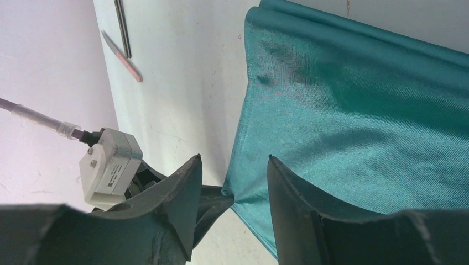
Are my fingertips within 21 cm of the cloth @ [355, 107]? Yes.
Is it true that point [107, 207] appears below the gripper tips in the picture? Yes.
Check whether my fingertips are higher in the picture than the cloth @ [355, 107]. No.
